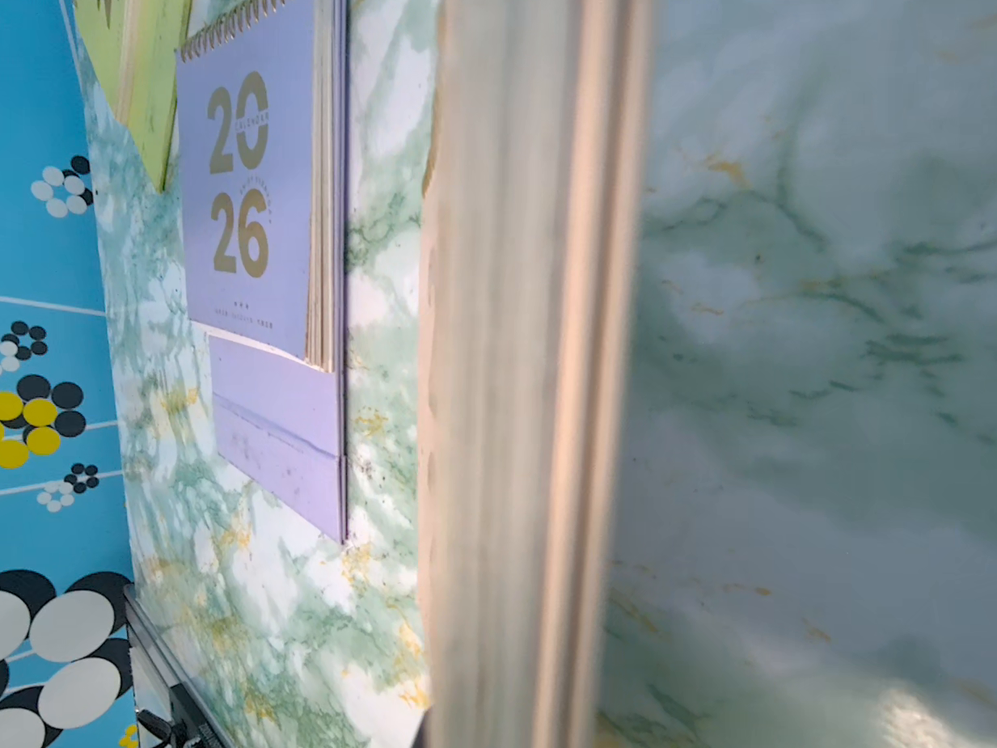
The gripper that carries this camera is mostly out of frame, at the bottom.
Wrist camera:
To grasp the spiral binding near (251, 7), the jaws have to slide left.
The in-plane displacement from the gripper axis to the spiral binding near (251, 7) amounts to 9 cm to the left and 13 cm up.
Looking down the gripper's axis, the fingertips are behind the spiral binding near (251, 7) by 21 cm.
